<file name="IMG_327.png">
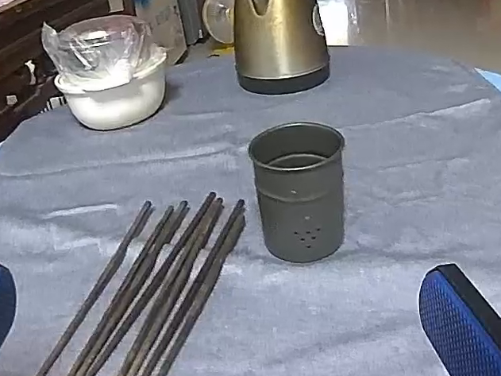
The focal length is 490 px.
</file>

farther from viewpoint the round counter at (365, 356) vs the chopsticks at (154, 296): The chopsticks
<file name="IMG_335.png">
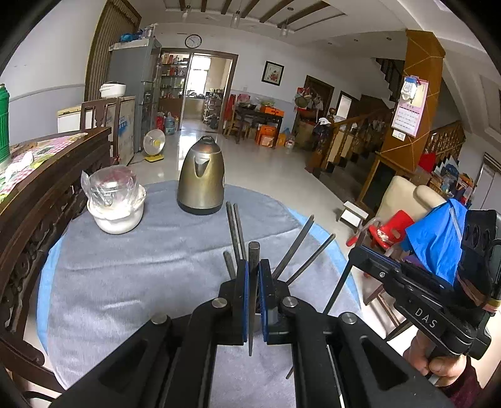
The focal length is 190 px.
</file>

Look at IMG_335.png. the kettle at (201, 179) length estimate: 9.7 inches
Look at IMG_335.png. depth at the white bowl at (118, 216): 15.3 inches
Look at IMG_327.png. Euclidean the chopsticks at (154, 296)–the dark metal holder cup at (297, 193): 6.1 inches
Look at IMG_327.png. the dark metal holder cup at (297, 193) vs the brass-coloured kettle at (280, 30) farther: The brass-coloured kettle
